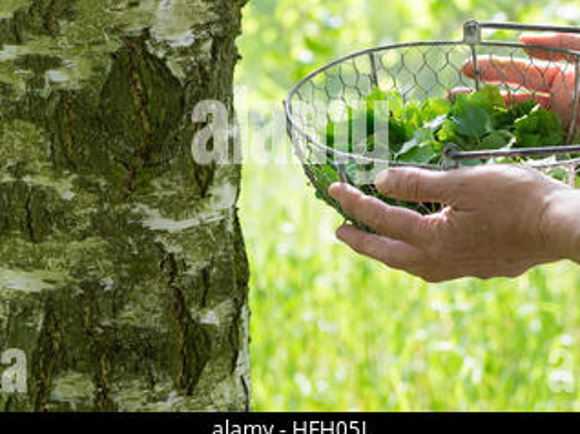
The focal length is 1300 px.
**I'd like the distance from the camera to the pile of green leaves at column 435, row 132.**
Roughly 904 millimeters.

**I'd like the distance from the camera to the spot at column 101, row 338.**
Roughly 842 millimeters.

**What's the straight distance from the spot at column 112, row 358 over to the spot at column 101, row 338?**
Roughly 15 millimeters.

